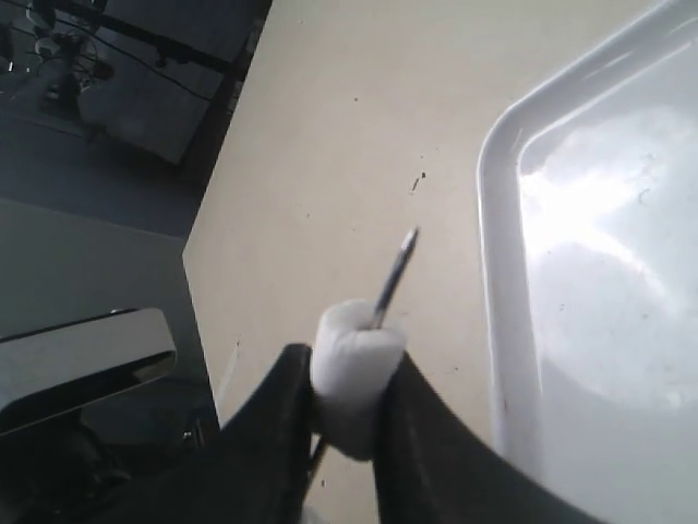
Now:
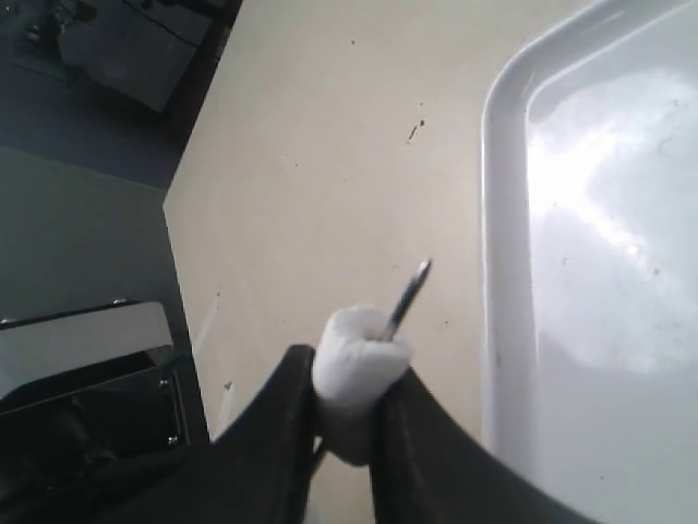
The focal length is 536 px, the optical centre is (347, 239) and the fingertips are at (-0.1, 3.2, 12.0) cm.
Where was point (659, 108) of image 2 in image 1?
[637, 161]
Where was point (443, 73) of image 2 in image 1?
[440, 128]
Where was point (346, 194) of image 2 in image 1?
[354, 244]
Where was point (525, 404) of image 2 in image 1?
[533, 448]
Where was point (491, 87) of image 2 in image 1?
[483, 142]
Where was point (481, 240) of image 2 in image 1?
[483, 289]
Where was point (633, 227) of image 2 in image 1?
[621, 273]
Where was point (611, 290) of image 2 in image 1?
[606, 334]
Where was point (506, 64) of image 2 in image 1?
[497, 121]
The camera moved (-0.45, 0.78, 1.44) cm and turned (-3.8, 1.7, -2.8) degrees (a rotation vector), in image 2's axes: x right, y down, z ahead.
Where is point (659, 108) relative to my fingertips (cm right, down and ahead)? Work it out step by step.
In image 1: (637, 161)
Lens distortion: small
With the camera's turn undone = (637, 161) rotated by (3.8, -1.7, 2.8) degrees = (624, 140)
Parallax in x = 624 - 659 = -35 px
Pixels from centre = 624 - 347 = 277 px
Depth = (focal length * move right - pixels from centre * move ahead) / parallax = (536 * (-0.45) - 277 * 1.44) / (-35) = (-241.2 - 398.88) / (-35) = -640.08 / (-35) = 18.3 cm
Right of the camera ≈ 10.5 cm
Down from the camera ≈ -4.4 cm
From the fingertips = (right, down, depth) - fingertips = (10.5, -4.4, 18.3) - (-0.1, 3.2, 12.0) = (10.6, -7.6, 6.3) cm
Between the fingers? no
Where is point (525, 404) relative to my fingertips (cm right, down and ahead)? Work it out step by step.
In image 1: (533, 448)
Lens distortion: small
With the camera's turn undone = (533, 448) rotated by (3.8, -1.7, 2.8) degrees = (502, 414)
Parallax in x = 502 - 525 = -23 px
Pixels from centre = 502 - 347 = 155 px
Depth = (focal length * move right - pixels from centre * move ahead) / parallax = (536 * (-0.45) - 155 * 1.44) / (-23) = (-241.2 - 223.2) / (-23) = -464.4 / (-23) = 20.2 cm
Right of the camera = (x - centre x) * depth / focal length = (525 - 347) * 20.2 / 536 = 6.7 cm
Down from the camera = (y - centre y) * depth / focal length = (404 - 239) * 20.2 / 536 = 6.2 cm
From the fingertips = (right, down, depth) - fingertips = (6.7, 6.2, 20.2) - (-0.1, 3.2, 12.0) = (6.8, 3.0, 8.2) cm
Between the fingers? no
